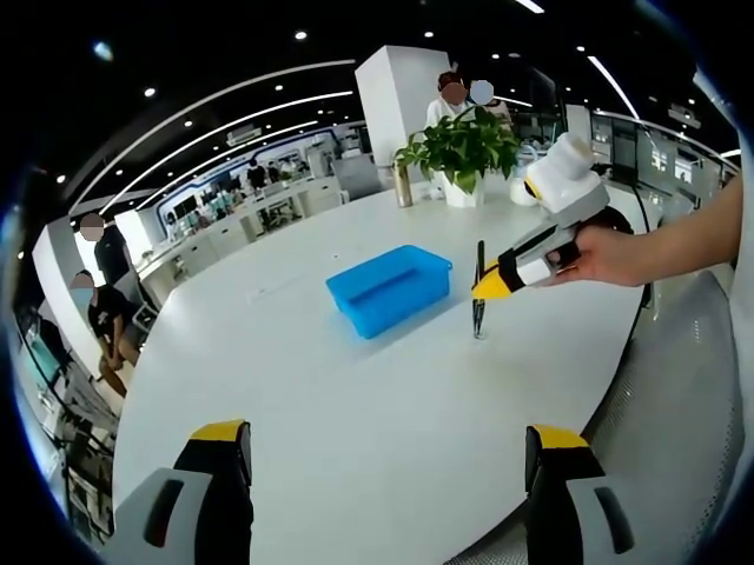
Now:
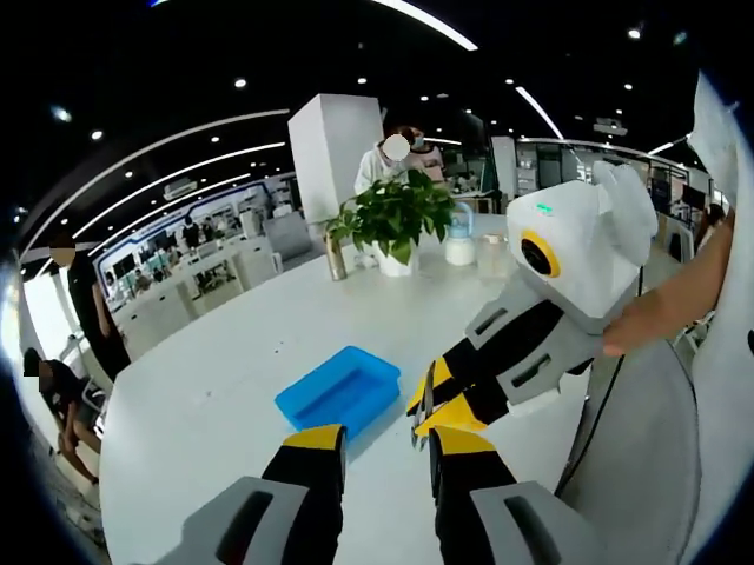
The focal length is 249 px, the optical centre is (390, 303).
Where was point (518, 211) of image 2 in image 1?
moved
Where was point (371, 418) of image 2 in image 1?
[419, 308]
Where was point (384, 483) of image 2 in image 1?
[419, 368]
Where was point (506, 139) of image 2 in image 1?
[580, 109]
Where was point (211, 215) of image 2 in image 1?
[277, 160]
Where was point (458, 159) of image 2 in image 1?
[533, 122]
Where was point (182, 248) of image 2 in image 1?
[246, 190]
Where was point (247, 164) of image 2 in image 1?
[314, 111]
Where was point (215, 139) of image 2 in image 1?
[278, 87]
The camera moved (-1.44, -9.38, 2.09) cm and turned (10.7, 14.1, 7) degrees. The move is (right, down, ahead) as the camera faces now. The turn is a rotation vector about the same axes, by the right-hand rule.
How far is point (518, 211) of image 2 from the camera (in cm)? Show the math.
In image 1: it moved, so can't triangulate
Depth by eye ≈ 10.6 cm
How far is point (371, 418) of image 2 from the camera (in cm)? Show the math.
In image 1: (419, 308)
Lens distortion: too large to triangulate
Depth by eye ≈ 33.9 cm
